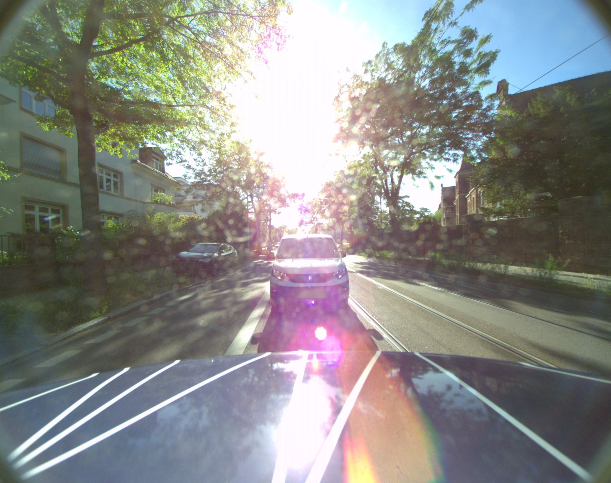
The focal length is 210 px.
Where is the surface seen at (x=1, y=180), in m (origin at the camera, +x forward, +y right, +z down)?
(9.61, -13.68, -2.85)

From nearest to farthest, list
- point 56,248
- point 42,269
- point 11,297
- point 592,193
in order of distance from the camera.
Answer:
1. point 11,297
2. point 42,269
3. point 56,248
4. point 592,193

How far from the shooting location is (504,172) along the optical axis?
1295cm

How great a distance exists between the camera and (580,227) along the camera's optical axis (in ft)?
25.4

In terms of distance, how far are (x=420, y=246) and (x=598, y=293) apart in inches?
507

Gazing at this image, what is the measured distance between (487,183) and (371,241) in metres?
16.7

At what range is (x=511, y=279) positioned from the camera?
7.51 metres

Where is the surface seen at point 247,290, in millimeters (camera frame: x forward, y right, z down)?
(7623, -2098, 1659)

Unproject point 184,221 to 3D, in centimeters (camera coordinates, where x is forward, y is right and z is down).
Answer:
(2181, -1245, -227)

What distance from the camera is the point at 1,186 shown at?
967 cm

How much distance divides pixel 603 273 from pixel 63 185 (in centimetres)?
2481

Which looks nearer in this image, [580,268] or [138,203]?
[580,268]

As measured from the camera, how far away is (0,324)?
404cm

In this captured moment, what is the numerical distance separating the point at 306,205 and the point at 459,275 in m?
64.8

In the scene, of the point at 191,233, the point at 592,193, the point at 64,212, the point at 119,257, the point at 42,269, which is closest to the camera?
the point at 42,269

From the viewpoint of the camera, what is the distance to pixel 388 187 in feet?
48.3

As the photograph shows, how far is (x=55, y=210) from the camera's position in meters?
12.0

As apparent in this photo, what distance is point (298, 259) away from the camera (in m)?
6.42

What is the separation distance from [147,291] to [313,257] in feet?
17.2

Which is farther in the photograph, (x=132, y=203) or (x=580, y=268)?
(x=132, y=203)

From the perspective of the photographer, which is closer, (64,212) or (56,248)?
(56,248)

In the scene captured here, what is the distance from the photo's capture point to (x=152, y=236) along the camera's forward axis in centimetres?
1347

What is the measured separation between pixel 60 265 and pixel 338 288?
389 inches
